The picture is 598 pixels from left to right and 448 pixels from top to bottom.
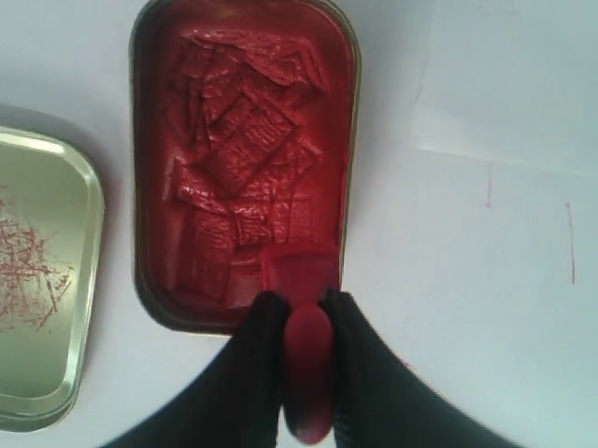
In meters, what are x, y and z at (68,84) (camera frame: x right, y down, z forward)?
(-0.094, -0.049, 0.190)

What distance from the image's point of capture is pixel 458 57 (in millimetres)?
191

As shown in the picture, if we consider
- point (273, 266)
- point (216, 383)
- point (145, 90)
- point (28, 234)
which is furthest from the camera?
point (28, 234)

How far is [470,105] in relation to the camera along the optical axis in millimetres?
195

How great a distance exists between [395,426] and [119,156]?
16.7 cm

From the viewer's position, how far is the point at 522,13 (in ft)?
0.618

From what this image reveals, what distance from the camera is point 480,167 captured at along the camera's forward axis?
200mm

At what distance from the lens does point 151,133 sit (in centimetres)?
18.0

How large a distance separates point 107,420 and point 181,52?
173mm

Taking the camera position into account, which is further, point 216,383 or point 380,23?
point 380,23

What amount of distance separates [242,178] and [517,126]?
0.118 m

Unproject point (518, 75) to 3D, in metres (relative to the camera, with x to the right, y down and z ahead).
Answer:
(0.091, -0.053, 0.193)

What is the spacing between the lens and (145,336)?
0.700ft

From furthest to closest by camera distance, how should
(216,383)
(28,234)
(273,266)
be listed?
1. (28,234)
2. (273,266)
3. (216,383)

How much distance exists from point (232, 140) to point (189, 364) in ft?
0.353

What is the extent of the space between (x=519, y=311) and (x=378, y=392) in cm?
16.5

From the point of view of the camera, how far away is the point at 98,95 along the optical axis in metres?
0.191

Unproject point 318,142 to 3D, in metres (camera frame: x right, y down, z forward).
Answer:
(0.008, -0.024, 0.185)

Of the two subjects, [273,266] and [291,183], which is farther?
[291,183]

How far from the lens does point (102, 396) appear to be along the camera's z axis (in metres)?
0.219

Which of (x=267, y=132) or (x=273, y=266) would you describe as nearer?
(x=273, y=266)

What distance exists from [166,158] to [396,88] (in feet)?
0.323

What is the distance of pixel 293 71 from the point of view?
0.181 metres
